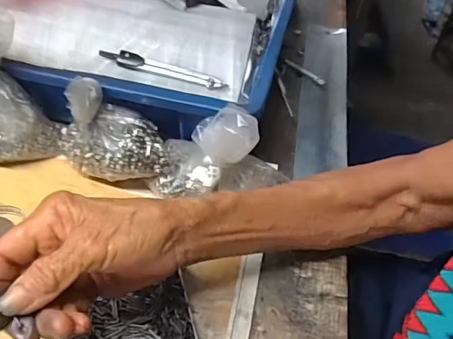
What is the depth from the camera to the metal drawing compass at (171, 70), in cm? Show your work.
Edge pixels: (98, 51), (224, 88)
True span across the line of sight ≈ 11.5 cm
Apparent span = √((224 − 98)² + (88 − 51)²) = 131 px
Focal length ≈ 450 px
Depth = focal length × true span ÷ apparent span = 450 × 11.5 ÷ 131 = 39.5 cm
